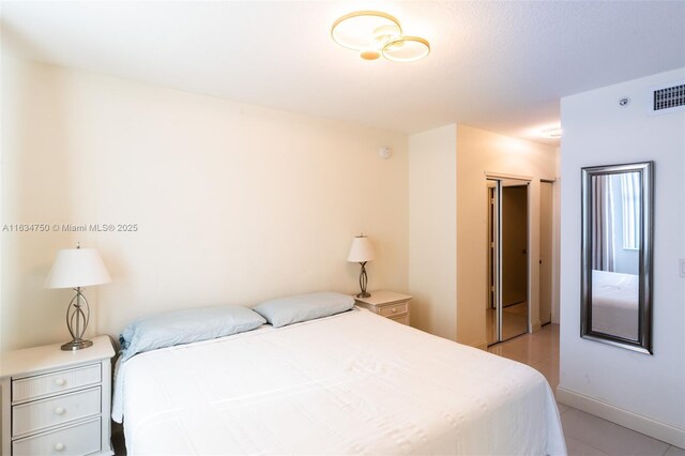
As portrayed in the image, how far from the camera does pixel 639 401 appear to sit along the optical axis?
2.51m

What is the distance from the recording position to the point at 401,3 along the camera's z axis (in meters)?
1.65

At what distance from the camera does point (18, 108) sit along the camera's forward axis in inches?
85.8

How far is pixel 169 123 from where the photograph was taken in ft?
8.76

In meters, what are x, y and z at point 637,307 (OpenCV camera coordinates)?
(2.16, 0.58, 2.51)

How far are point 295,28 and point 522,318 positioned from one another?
4.84 m

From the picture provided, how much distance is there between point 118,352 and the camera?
2.43m

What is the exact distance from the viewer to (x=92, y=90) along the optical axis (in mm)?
2396

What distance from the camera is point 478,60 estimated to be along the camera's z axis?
2217 millimetres

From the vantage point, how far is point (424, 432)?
1.38 m

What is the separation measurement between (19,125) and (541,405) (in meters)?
3.52

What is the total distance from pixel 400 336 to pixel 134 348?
1.78 m

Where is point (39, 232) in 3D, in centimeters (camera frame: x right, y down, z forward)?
(-198, 3, 224)

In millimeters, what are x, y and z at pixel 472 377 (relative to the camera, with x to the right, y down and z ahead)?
(692, 794, 1822)

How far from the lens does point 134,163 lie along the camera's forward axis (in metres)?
2.54

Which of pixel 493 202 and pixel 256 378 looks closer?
pixel 256 378

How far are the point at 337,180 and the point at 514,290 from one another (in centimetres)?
341

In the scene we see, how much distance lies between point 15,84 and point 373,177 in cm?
300

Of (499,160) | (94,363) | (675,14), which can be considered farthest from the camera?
(499,160)

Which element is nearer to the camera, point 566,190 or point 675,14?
point 675,14

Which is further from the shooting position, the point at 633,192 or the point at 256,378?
the point at 633,192

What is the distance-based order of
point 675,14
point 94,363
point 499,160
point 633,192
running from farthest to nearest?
point 499,160, point 633,192, point 94,363, point 675,14

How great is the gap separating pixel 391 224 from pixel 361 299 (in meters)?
1.02
